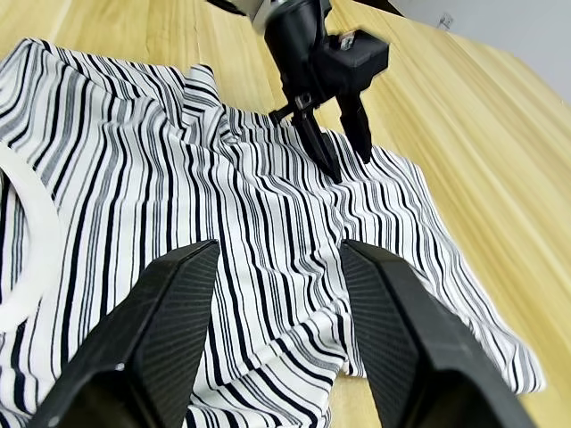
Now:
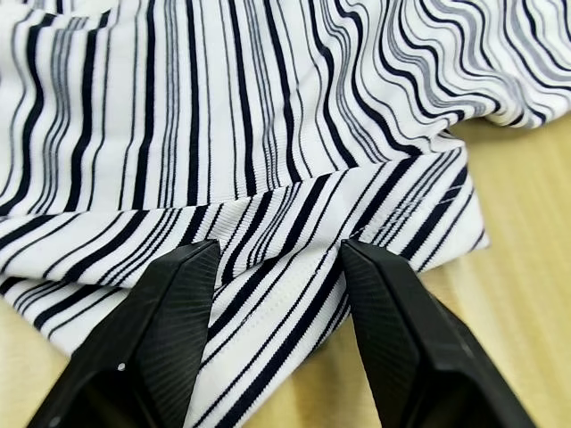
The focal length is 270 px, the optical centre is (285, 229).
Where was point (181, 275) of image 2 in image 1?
on the gripper
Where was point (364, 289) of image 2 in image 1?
on the gripper
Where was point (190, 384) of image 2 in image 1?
on the gripper
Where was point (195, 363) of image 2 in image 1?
on the gripper
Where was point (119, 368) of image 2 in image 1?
on the gripper
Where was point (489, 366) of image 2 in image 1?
on the gripper
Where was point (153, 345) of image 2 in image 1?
on the gripper
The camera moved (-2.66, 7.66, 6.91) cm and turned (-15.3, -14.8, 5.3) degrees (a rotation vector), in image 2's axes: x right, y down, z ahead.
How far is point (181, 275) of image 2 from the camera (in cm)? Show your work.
Same point in image 1: it moves with the camera, so can't triangulate
Depth ~ 7.1 cm
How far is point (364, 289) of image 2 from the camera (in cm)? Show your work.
Same point in image 1: it moves with the camera, so can't triangulate
Depth ~ 7.8 cm
